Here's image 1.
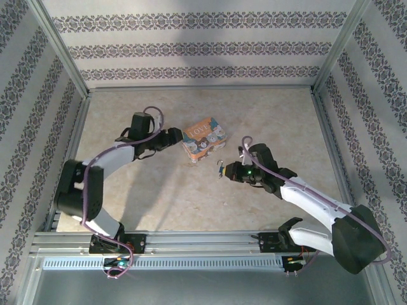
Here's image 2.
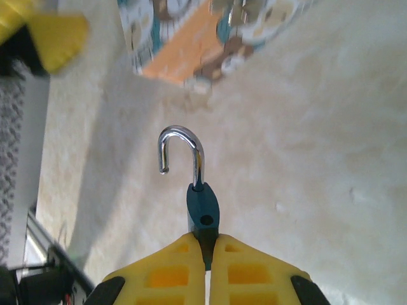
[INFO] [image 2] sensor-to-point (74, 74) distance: 48.5 cm
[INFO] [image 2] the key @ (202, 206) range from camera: 9.5 cm
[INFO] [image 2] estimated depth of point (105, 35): 40.0 cm
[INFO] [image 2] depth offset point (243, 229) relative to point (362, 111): 5.3 cm
